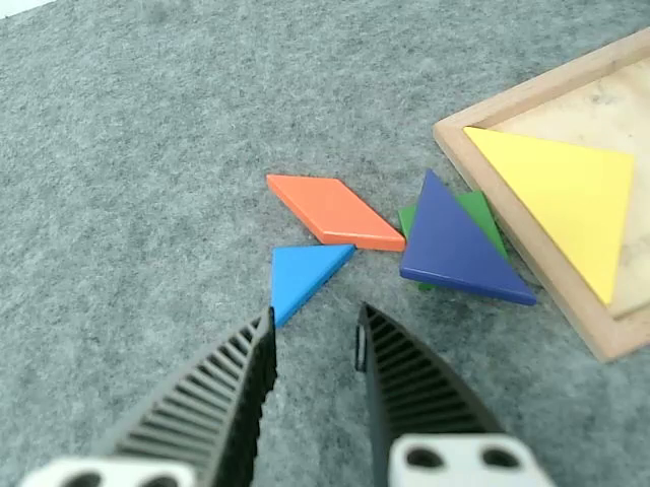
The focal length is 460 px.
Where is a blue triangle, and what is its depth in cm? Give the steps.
Location: (450, 253)
Endpoints: (426, 282), (483, 234)
Apparent size = √((483 - 426)² + (282 - 234)²) = 75 px
Actual size ≈ 2.7 cm
Distance from the camera = focal length × actual size / apparent size = 460 × 2.7 / 75 = 16.6 cm
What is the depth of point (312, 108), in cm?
22.3
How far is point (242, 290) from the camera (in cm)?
18.1
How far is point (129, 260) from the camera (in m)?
0.19
